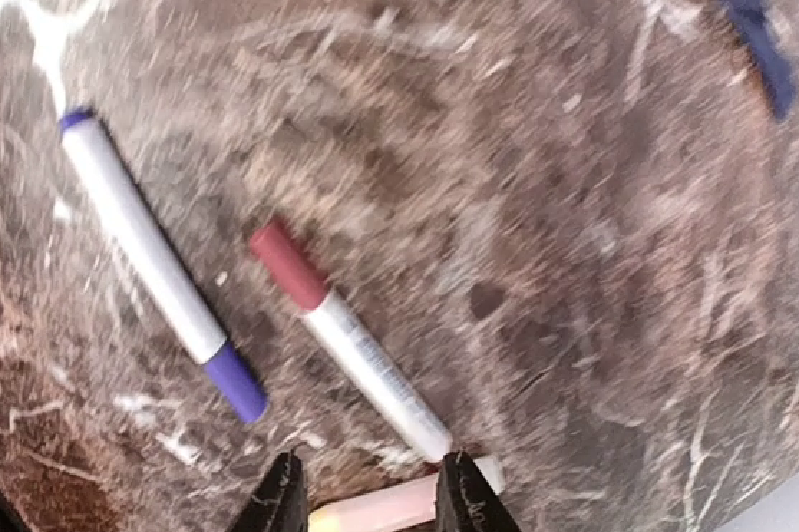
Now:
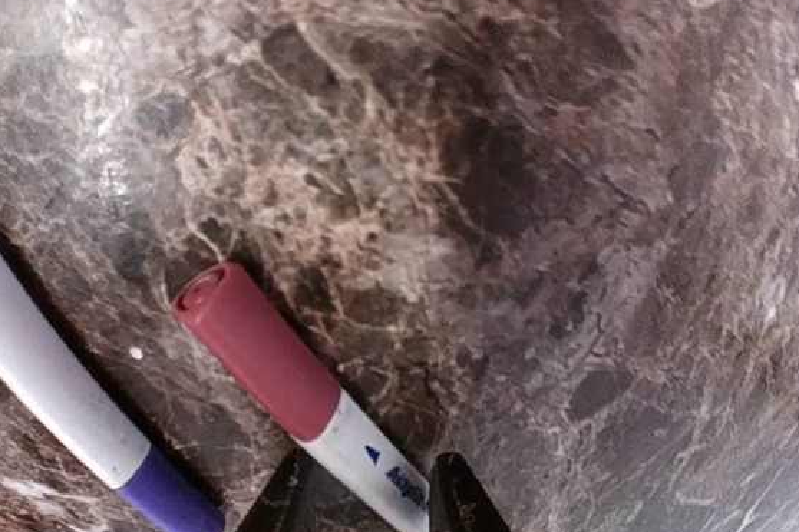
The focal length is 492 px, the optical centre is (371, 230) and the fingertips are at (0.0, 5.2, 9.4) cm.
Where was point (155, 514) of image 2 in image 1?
[226, 381]
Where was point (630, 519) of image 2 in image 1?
[560, 428]
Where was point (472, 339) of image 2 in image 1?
[393, 261]
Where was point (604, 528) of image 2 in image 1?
[540, 434]
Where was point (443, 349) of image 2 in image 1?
[378, 268]
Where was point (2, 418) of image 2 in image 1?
[128, 340]
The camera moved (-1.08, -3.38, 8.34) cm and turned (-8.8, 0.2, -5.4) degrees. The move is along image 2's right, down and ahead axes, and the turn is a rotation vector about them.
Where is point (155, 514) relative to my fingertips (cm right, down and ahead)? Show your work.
In image 1: (226, 381)
Lens distortion: too large to triangulate
Depth by eye ≈ 8.1 cm
Right of the camera ≈ -4.4 cm
Down from the camera ≈ 5.7 cm
From the fingertips = (right, down, depth) - fingertips = (-4.4, 5.7, 8.1) - (0.0, 5.2, 9.4) = (-4.4, 0.5, -1.3) cm
If I closed now, would that point be between the fingertips? maybe
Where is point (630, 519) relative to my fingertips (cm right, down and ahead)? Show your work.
In image 1: (560, 428)
Lens distortion: too large to triangulate
Depth by eye ≈ 13.7 cm
Right of the camera ≈ 9.2 cm
Down from the camera ≈ 10.3 cm
From the fingertips = (right, down, depth) - fingertips = (9.2, 10.3, 13.7) - (0.0, 5.2, 9.4) = (9.2, 5.1, 4.3) cm
If I closed now, would that point be between the fingertips? no
